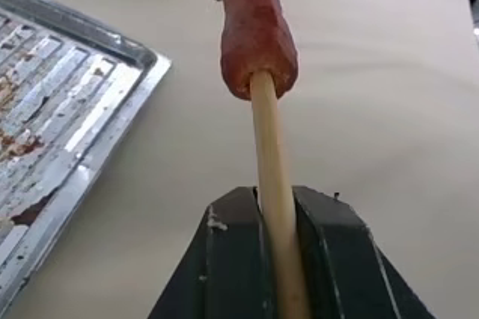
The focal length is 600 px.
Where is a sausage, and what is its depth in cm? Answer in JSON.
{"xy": [256, 39], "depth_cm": 12.8}
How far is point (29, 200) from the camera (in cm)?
18.5
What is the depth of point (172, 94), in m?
0.264
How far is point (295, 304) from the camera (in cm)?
7.3
